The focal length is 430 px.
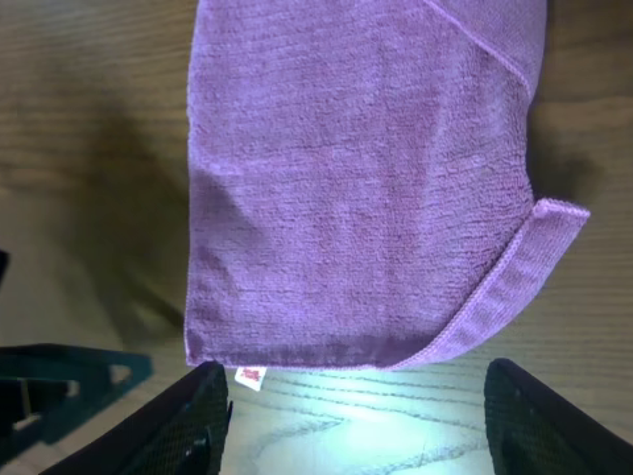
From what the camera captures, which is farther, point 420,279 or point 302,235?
point 302,235

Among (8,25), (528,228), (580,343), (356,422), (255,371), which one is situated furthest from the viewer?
(8,25)

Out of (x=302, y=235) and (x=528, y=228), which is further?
(x=302, y=235)

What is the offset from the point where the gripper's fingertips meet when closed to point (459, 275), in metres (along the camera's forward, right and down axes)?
(0.141, 0.073, -0.013)

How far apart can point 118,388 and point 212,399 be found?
0.818ft

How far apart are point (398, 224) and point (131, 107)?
0.731 feet

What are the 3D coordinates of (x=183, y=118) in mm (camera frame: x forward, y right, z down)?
(318, -95, -87)

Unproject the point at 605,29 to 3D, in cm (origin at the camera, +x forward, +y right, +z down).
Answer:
(21.4, 15.4, -11.1)

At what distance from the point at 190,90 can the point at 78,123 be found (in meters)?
0.114

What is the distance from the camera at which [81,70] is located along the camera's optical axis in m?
0.348

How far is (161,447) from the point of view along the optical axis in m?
0.070

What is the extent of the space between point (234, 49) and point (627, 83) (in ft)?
0.789

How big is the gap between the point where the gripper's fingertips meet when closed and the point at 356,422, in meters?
0.217

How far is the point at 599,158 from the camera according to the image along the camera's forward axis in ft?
0.725

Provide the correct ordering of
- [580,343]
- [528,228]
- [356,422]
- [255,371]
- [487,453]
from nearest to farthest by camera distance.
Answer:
[528,228] → [580,343] → [487,453] → [356,422] → [255,371]

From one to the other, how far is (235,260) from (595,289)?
0.231m

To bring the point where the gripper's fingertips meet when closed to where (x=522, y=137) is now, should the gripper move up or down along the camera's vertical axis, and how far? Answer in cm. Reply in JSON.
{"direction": "up", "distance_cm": 8.7}

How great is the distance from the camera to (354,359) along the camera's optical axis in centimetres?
27.6

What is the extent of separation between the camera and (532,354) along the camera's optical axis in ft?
0.800

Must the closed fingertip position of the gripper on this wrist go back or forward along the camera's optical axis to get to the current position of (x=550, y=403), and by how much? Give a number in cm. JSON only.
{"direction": "back", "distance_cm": 2.6}

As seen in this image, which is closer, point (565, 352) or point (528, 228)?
point (528, 228)

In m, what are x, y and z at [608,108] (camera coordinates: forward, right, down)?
(0.217, 0.158, -0.070)

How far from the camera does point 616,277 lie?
0.223m

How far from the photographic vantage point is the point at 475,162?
0.230 meters

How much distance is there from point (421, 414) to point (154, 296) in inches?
8.54

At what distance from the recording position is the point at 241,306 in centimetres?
31.3

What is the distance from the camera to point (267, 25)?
0.286 m
